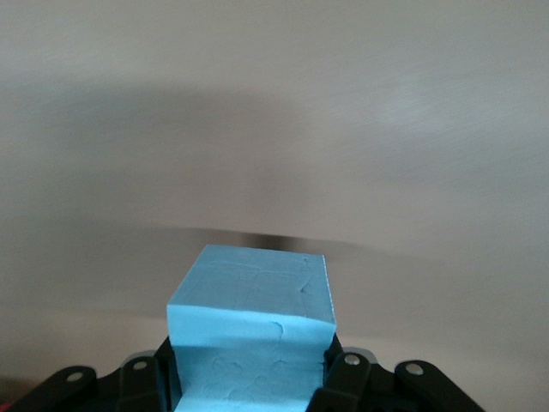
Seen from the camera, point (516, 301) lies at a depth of eight inches.
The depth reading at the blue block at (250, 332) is five inches.
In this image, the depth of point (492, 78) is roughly seven inches.
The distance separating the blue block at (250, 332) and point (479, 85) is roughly seven inches.
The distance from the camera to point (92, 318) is eight inches.
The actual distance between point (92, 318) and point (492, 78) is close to eleven inches.
